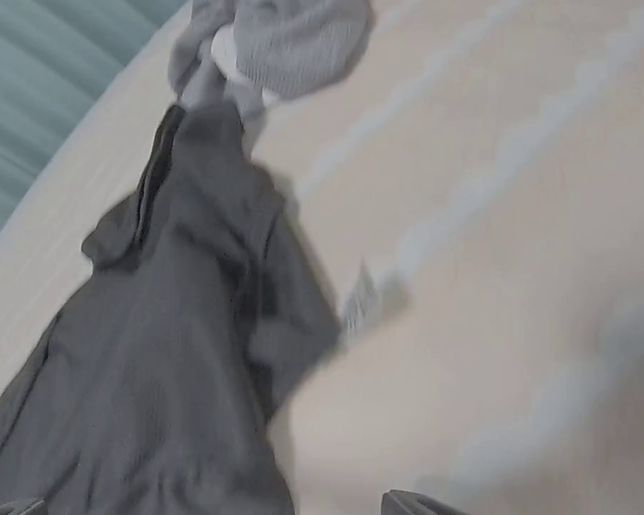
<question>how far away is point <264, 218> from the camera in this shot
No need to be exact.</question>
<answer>0.18 meters.</answer>
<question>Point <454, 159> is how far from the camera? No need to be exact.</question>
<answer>0.16 meters.</answer>
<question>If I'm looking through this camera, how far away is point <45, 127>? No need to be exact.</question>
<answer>1.17 meters.</answer>
